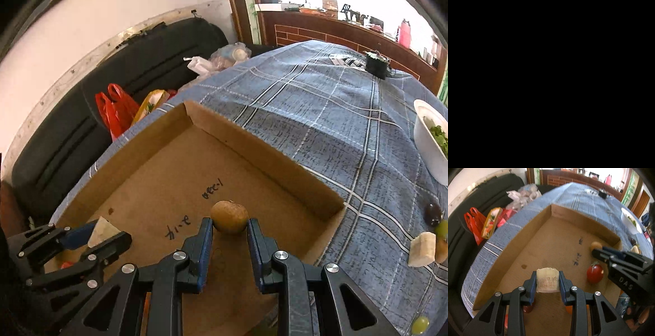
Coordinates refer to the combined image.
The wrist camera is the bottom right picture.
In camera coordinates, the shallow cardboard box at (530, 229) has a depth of 153 mm.
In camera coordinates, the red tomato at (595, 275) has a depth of 107 mm.
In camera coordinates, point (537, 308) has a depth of 106 mm.
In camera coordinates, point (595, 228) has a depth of 163 mm.
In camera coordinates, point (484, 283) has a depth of 92 mm.
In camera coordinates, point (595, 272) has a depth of 108 mm.
